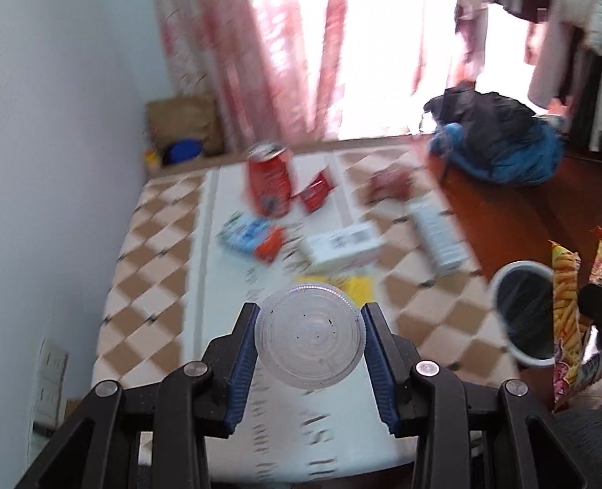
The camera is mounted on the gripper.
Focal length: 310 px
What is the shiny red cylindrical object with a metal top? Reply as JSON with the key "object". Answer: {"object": "can"}
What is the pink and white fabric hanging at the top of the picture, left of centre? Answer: a curtain
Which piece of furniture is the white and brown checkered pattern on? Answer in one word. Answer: Table
Tell me the distance from the viewpoint to the table at column 157, row 252. Use centimeters. Answer: 45.4
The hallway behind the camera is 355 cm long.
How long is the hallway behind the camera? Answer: The hallway behind the camera is 355 cm long.
